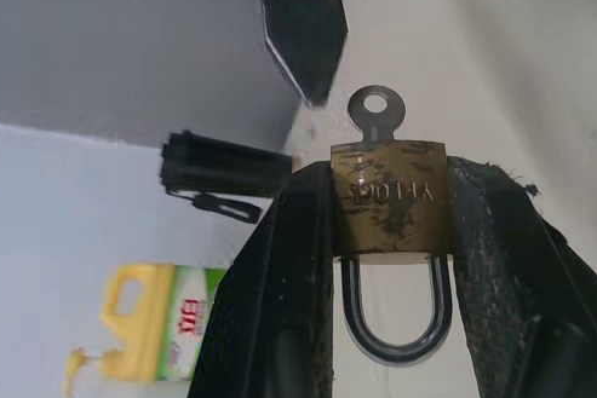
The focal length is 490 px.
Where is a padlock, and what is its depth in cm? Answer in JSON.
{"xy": [391, 186], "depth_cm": 9.0}
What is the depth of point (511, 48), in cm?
26.3
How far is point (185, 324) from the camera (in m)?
0.653
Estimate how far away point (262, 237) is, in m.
0.073
